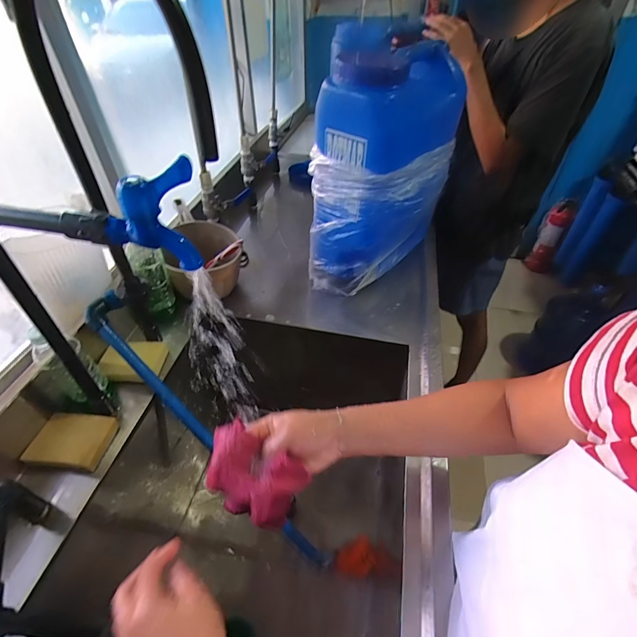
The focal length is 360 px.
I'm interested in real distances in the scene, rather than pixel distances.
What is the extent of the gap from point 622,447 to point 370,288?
617mm

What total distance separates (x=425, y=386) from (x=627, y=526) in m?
0.415

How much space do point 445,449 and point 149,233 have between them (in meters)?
0.381

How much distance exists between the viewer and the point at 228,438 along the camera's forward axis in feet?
1.242

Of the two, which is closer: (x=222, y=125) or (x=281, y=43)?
(x=222, y=125)

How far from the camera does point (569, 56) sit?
75.3 centimetres

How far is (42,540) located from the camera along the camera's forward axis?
485 mm

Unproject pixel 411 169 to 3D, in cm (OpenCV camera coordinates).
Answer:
(16.4, -26.2, 62.7)

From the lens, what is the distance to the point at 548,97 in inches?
30.68

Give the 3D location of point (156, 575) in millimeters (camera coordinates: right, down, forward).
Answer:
(-145, 230, 318)

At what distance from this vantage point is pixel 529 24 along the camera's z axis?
101.0 cm

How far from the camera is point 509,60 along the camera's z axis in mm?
865

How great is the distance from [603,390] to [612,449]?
5.5 cm

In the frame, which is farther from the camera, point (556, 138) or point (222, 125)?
point (222, 125)

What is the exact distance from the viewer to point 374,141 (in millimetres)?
682

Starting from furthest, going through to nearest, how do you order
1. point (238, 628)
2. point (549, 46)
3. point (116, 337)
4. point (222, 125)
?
point (222, 125) → point (549, 46) → point (238, 628) → point (116, 337)

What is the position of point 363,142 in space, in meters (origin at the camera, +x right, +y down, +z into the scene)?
(0.073, -0.289, 0.584)

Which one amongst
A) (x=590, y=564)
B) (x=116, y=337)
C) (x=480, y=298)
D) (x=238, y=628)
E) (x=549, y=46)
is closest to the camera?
(x=590, y=564)

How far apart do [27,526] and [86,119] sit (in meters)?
0.660

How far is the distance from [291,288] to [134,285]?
13.74 inches

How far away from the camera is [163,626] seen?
11.11 inches

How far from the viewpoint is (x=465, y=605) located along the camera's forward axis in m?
0.305

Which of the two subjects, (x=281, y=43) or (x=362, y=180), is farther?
(x=281, y=43)
